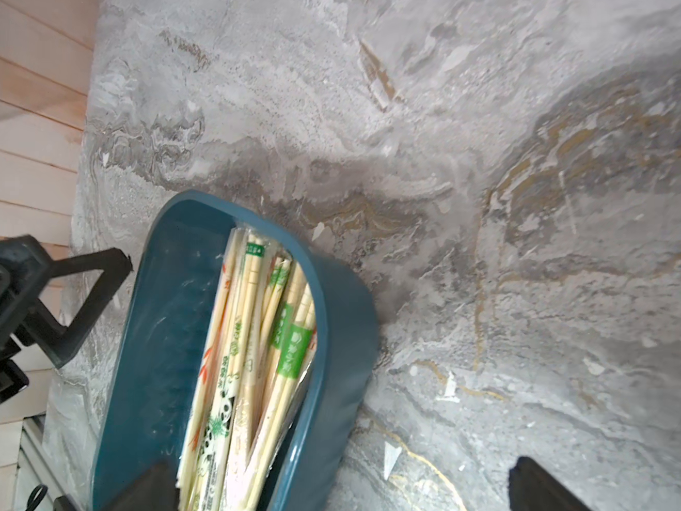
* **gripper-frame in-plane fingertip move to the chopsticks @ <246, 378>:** left: 6.4 cm, then down: 5.9 cm
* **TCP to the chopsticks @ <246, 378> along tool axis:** 10.6 cm
